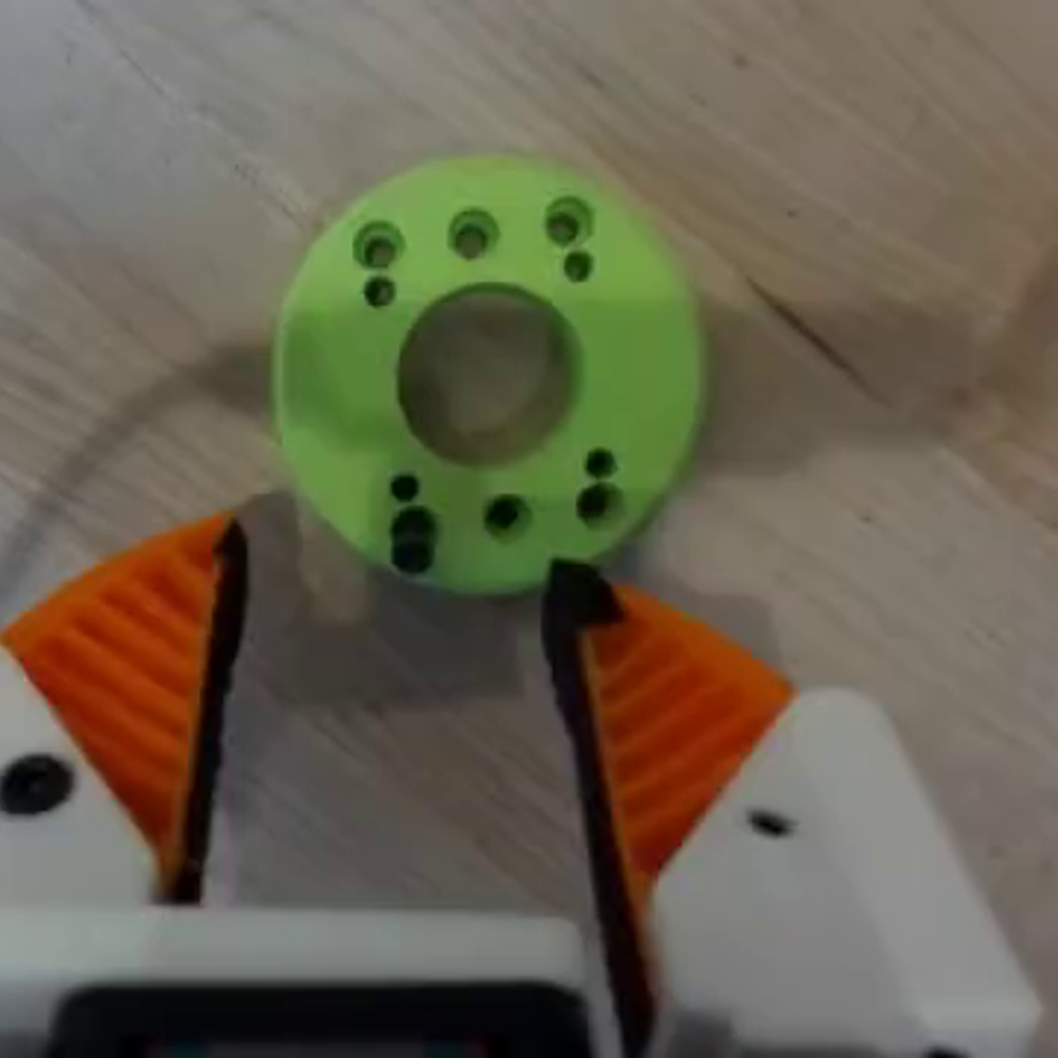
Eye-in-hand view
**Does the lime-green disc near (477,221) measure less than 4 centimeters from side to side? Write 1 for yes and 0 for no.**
0

